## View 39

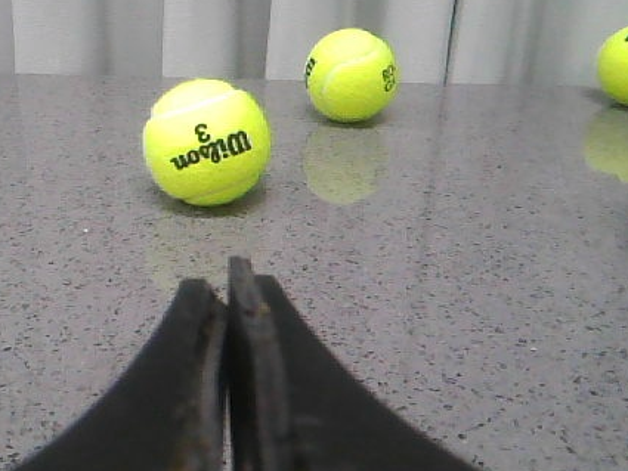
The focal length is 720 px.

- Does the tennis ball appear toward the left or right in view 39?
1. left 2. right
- 1
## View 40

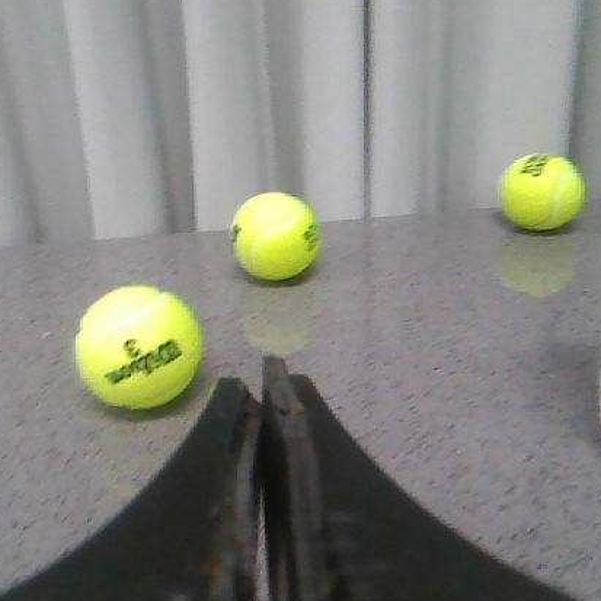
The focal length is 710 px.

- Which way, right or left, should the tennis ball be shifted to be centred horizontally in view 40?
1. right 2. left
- 1
